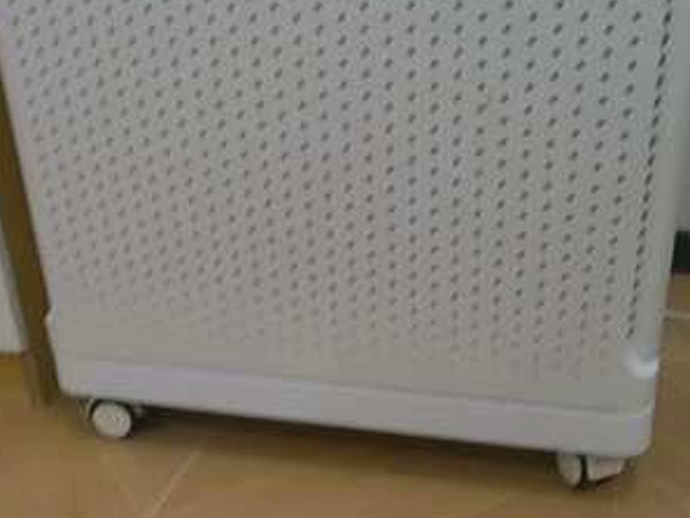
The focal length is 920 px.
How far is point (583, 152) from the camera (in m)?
0.656
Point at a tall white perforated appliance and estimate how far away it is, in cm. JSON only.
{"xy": [343, 87], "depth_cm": 68.3}
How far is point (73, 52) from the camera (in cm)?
73.3
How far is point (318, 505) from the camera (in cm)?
82.4
